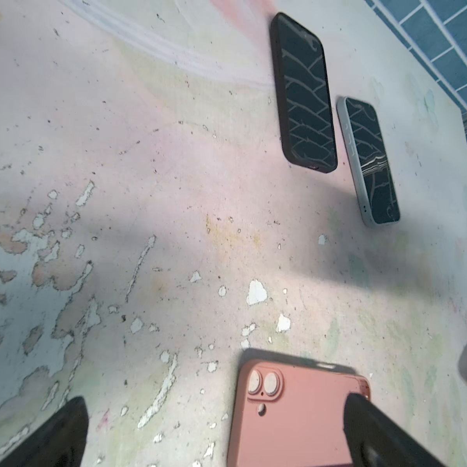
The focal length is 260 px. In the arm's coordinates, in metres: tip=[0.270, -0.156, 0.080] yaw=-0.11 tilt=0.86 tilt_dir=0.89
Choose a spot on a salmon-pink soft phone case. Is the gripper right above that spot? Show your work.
Salmon-pink soft phone case: at (288, 415)
Spot straight below the gripper: (145, 374)
Error right in the picture ≈ 0.112 m
Error up in the picture ≈ -0.038 m
Picture right, in the arm's axes = (cos(yaw), sin(yaw)) = (cos(-0.11), sin(-0.11)) = (0.994, -0.110)
Picture up, in the arm's axes = (-sin(yaw), cos(yaw)) = (0.110, 0.994)
Move = error right × picture right + error up × picture up = 0.112 × (0.994, -0.110) + (-0.038) × (0.110, 0.994) = (0.107, -0.050) m
Target = tip + move = (0.270, -0.156) + (0.107, -0.050) = (0.377, -0.206) m
Length of the move = √(0.107² + (-0.050)²) = 0.118 m
Lined up (within 0.02 m)? 0.118 ≥ 0.02, so no
